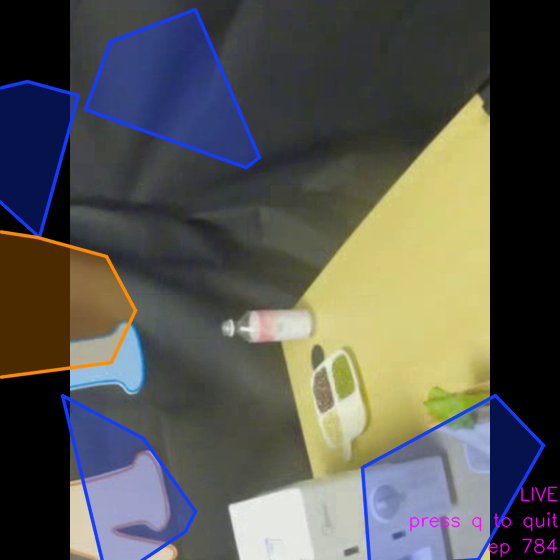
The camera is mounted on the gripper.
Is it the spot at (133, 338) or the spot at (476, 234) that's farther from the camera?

The spot at (133, 338).

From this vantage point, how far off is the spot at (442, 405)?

Approximately 382 mm.

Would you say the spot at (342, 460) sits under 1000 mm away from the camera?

Yes.

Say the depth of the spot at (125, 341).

Approximately 857 mm.

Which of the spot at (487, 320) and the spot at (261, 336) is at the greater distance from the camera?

The spot at (261, 336).

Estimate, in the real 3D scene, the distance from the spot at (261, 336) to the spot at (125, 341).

Approximately 323 mm.

